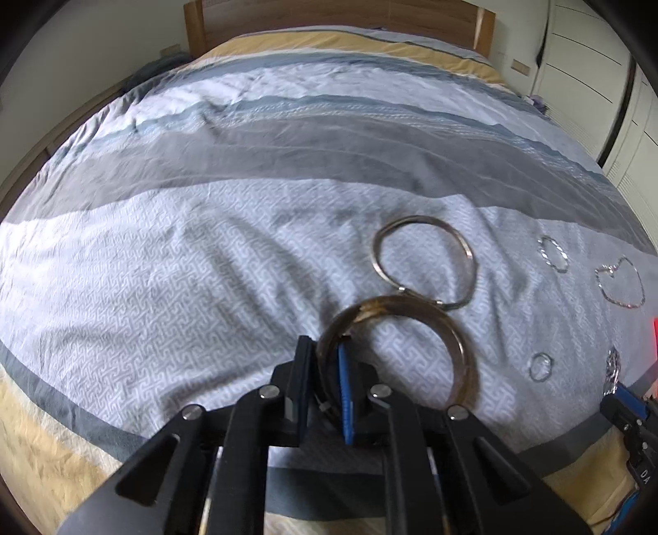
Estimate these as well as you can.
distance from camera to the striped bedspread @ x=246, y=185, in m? 0.175
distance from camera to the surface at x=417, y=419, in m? 0.063
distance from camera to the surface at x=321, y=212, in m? 0.160
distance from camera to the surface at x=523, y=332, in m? 0.116
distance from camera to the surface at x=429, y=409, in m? 0.072
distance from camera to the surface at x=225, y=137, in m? 0.231
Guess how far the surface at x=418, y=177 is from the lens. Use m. 0.184
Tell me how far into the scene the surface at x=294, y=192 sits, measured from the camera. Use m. 0.170
